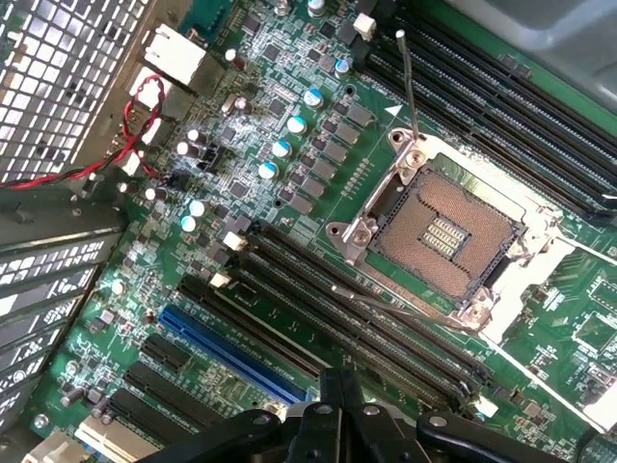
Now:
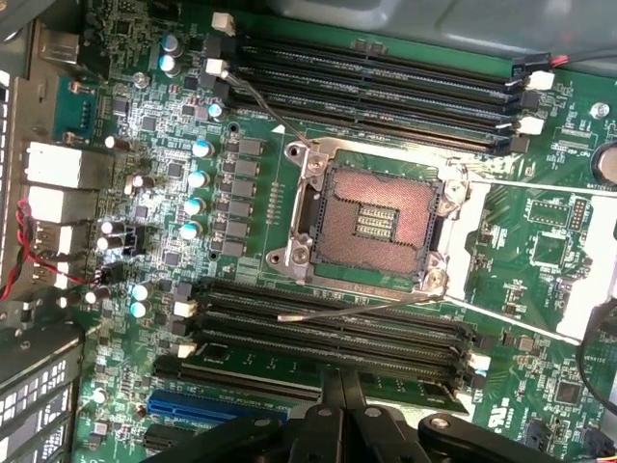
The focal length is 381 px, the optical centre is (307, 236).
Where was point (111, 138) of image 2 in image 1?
[233, 51]
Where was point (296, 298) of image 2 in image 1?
[338, 275]
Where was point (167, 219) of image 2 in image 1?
[249, 150]
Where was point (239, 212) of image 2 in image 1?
[321, 173]
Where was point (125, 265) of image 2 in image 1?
[192, 177]
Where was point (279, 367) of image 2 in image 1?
[298, 331]
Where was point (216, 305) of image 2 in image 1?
[262, 250]
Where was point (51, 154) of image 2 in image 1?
[177, 43]
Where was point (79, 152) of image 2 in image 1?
[203, 52]
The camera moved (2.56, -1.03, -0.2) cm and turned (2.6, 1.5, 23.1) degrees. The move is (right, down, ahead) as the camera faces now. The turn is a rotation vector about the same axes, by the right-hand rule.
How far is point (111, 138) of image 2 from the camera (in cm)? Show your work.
Same point in image 1: (233, 51)
Lens distortion: small
With the camera's turn undone = (233, 51) rotated by (-2.6, -1.5, -23.1) degrees = (162, 115)
Parallax in x = 162 - 111 = 51 px
Pixels from centre = 162 - 307 = -145 px
Depth = (focal length * move right - pixels from centre * move ahead) / parallax = (381 * 2.56 - (-145) * (-0.2)) / 51 = (975.36 - 29) / 51 = 946.36 / 51 = 18.6 cm
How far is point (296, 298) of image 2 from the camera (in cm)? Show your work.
Same point in image 1: (338, 275)
Lens distortion: small
With the camera's turn undone = (338, 275) rotated by (-2.6, -1.5, -23.1) degrees = (345, 279)
Parallax in x = 345 - 296 = 49 px
Pixels from centre = 345 - 307 = 38 px
Depth = (focal length * move right - pixels from centre * move ahead) / parallax = (381 * 2.56 - 38 * (-0.2)) / 49 = (975.36 - (-7.6)) / 49 = 982.96 / 49 = 20.1 cm
